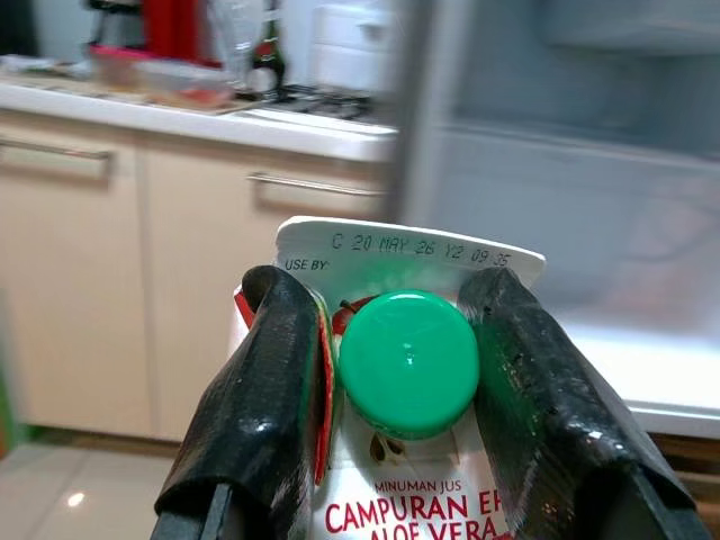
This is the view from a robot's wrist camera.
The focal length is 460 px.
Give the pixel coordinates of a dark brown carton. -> I can't find the dark brown carton in this picture.
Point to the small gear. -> I'd need a view that shows the small gear, and this one doesn't.
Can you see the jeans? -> No
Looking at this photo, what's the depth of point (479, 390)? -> Point (479, 390) sits about 3.4 inches away.
